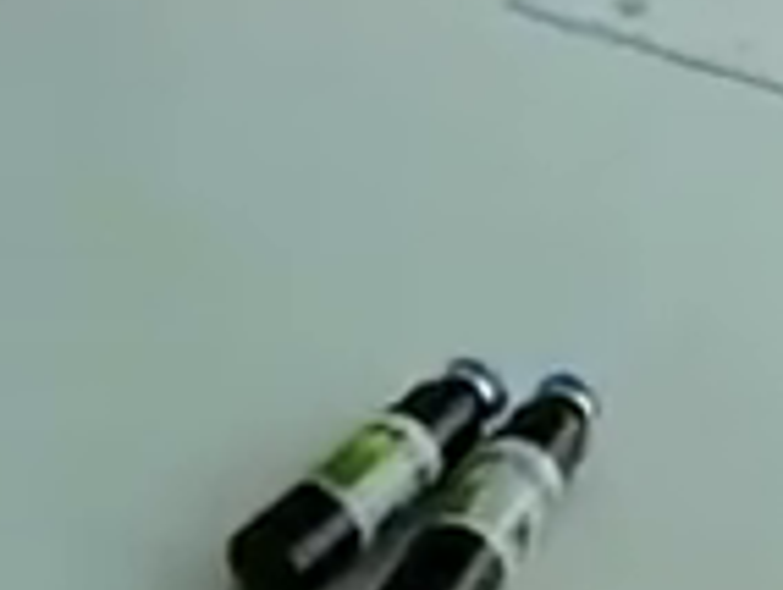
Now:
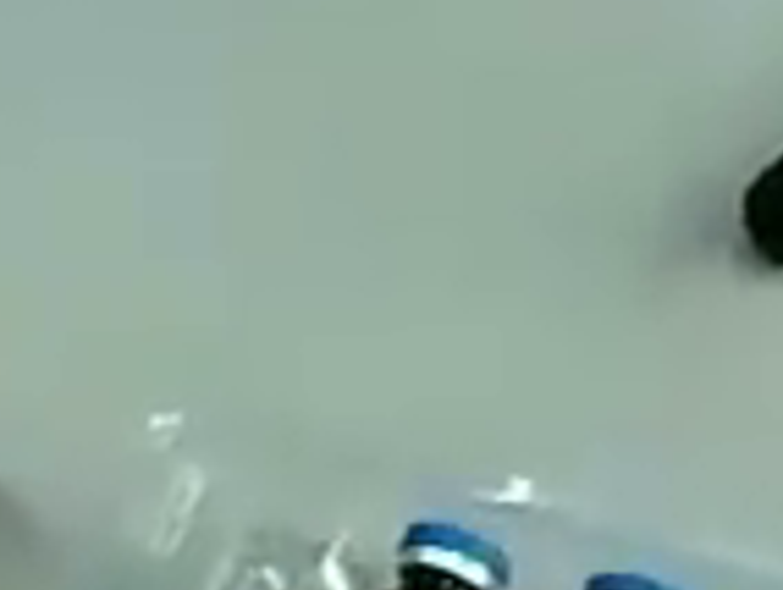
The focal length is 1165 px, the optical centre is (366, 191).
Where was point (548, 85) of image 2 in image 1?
[71, 449]
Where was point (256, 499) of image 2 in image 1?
out of view
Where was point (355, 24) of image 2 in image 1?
out of view
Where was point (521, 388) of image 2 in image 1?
out of view
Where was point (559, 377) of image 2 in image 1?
out of view
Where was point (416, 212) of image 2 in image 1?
out of view
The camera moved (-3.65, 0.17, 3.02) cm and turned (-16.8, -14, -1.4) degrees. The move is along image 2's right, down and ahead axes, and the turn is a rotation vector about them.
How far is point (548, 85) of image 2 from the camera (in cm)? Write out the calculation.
Match in image 1: (71, 449)
Lens distortion: too large to triangulate
Depth by eye ≈ 21.5 cm
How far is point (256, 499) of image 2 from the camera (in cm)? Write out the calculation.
Match in image 1: out of view, so can't triangulate
Depth by eye ≈ 16.8 cm
